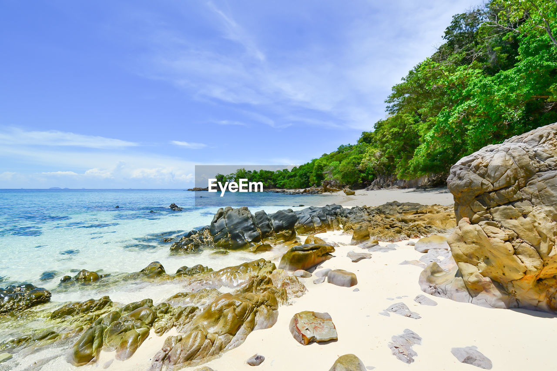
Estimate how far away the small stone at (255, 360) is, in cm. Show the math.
Edges: (249, 365), (262, 355)
Actual size: about 20.5 cm
Apparent size = sqrt((262 - 249)^2 + (365 - 355)^2) = 16 px
Focal length: about 210 px
Depth = focal length * actual size / apparent size = 210 * 20.5 / 16 = 269.1 cm
